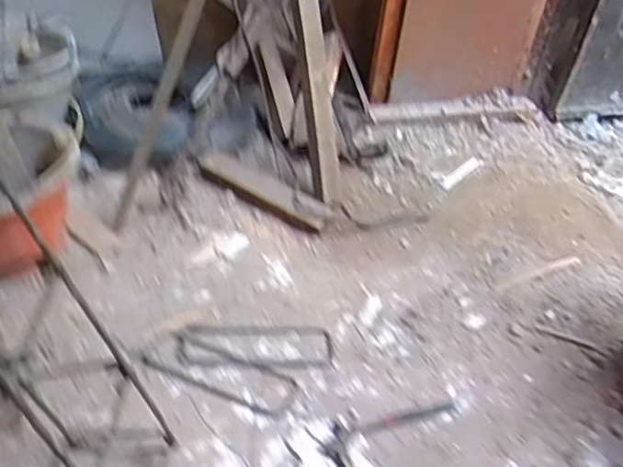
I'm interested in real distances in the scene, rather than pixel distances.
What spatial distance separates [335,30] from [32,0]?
68.6 cm

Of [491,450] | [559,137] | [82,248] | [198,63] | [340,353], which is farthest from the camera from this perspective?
[559,137]

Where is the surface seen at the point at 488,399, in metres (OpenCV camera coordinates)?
(0.283, 0.265, 1.036)

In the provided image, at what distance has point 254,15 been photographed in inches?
56.12

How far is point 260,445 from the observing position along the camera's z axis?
93.1 centimetres

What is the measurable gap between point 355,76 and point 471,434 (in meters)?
0.884

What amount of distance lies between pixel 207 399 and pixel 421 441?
327 mm

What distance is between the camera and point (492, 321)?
1171 mm

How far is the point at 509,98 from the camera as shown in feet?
5.491

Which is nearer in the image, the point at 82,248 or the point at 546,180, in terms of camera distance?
the point at 82,248

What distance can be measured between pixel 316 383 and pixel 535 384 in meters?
0.363

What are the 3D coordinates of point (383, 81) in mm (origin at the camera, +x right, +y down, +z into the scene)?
(178, -376, 1602)

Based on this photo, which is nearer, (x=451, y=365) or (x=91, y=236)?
(x=451, y=365)

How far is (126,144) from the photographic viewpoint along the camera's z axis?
54.82 inches

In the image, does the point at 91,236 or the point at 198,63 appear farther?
the point at 198,63

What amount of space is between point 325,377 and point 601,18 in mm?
1135

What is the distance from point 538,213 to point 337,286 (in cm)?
52.9

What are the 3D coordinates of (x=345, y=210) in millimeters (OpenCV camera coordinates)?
(72, -47, 1352)

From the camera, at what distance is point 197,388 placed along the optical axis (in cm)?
99.3

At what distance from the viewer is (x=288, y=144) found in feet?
4.929

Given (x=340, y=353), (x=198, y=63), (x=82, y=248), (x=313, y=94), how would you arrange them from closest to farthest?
(x=340, y=353)
(x=82, y=248)
(x=313, y=94)
(x=198, y=63)

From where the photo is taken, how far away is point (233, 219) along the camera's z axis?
1.308 meters

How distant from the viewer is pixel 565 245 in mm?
1338
